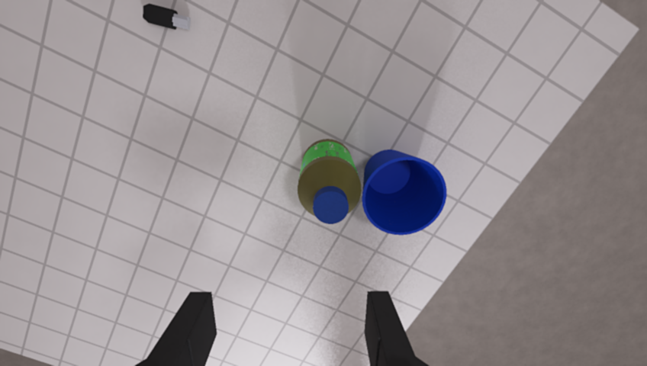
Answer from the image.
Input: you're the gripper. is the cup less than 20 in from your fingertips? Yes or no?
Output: yes
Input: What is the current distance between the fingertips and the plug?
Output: 12.8 in
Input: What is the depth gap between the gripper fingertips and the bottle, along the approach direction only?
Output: 6.1 in
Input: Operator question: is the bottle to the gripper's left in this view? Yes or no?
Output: no
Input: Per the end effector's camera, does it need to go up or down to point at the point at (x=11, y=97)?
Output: up
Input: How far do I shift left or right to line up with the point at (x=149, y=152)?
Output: 7.5 in left
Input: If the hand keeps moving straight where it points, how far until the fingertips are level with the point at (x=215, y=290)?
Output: 10.5 in
